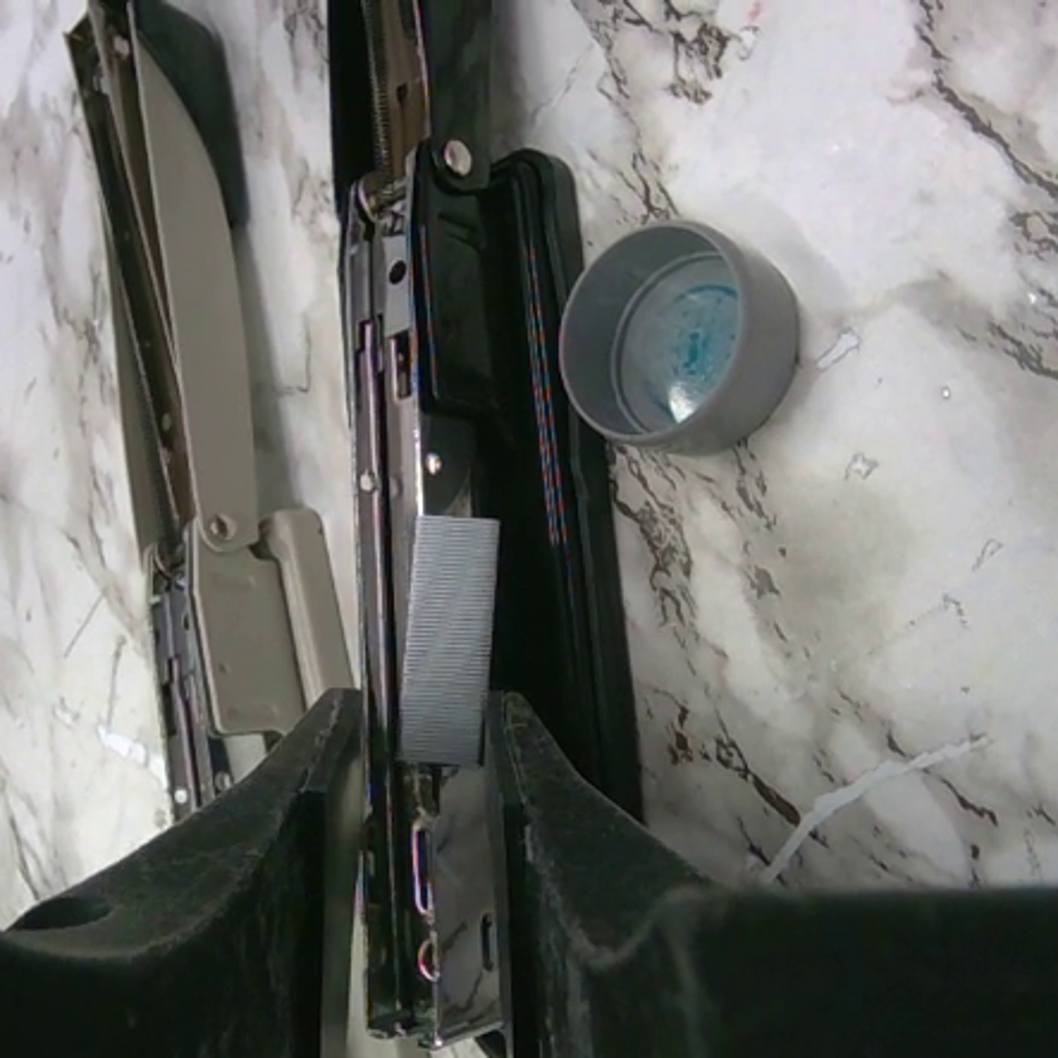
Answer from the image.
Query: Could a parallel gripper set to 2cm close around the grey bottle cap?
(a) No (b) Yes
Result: (a)
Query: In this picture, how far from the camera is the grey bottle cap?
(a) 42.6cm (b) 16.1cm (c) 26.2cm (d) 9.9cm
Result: (b)
